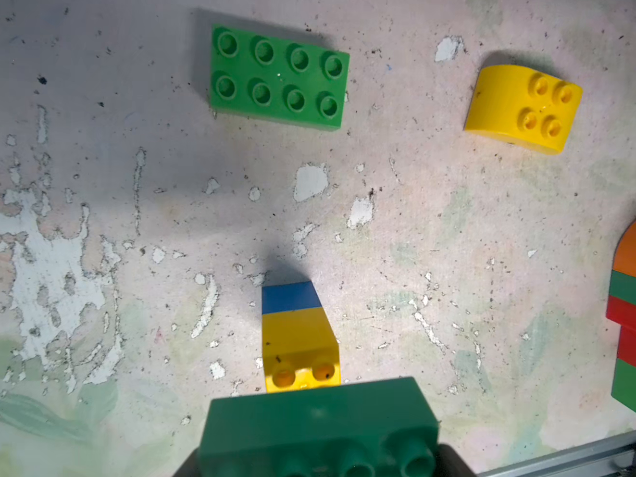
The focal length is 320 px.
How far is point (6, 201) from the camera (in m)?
0.16
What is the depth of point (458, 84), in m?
0.18
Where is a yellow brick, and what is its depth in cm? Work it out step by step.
Pixel: (522, 106)
Edges: (474, 92), (572, 121)
Span in the image = sqrt((572 - 474)^2 + (121 - 92)^2) = 102 px
Real span: about 5.8 cm
Depth = focal length * real span / span in the image = 320 * 5.8 / 102 = 18.2 cm
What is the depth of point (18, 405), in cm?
19.3
